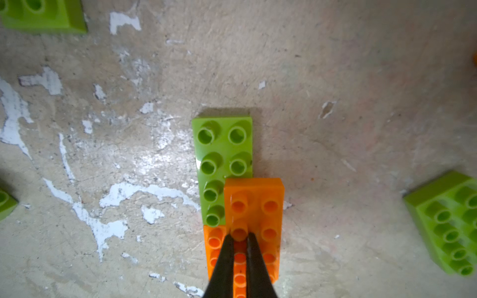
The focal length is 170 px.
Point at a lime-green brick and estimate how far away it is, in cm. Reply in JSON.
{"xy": [431, 199], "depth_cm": 9.7}
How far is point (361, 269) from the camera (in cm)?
12.7
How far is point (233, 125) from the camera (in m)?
0.09
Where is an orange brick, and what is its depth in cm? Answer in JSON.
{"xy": [254, 196], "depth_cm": 8.6}
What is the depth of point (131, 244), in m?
0.13
